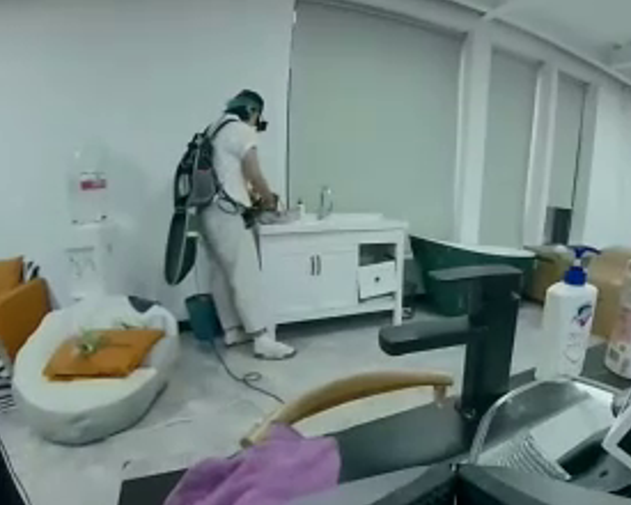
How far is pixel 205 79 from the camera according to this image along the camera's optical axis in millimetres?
2430

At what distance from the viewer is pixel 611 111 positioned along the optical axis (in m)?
3.038

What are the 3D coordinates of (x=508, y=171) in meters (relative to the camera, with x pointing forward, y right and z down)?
(3.078, 1.879, -0.885)

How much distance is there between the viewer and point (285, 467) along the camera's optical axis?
26.6cm

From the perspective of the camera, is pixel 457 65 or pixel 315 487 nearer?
pixel 315 487

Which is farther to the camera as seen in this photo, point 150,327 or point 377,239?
point 377,239

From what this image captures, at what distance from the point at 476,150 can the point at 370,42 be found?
4.251 ft

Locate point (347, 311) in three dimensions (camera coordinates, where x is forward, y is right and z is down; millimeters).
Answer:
(2403, 212, 406)

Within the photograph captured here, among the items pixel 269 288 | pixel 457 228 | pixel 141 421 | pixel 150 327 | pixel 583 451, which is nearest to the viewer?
pixel 583 451

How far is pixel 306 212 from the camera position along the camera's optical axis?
2.779m

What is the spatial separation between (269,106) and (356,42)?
88.3cm

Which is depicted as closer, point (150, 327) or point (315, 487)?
point (315, 487)

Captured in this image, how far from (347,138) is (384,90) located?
52.2cm

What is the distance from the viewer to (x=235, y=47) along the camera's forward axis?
2429mm

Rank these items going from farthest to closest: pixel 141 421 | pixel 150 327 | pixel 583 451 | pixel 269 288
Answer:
pixel 269 288, pixel 150 327, pixel 141 421, pixel 583 451

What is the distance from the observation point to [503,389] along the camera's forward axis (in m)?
0.335

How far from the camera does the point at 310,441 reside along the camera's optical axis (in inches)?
11.97

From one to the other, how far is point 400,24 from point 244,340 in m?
2.774

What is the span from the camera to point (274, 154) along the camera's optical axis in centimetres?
263.1

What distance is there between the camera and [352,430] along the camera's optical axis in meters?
0.365

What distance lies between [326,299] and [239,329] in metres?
0.603

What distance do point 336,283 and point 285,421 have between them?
1839 millimetres

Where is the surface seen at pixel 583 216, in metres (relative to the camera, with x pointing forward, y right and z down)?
(3.226, 3.091, -0.514)
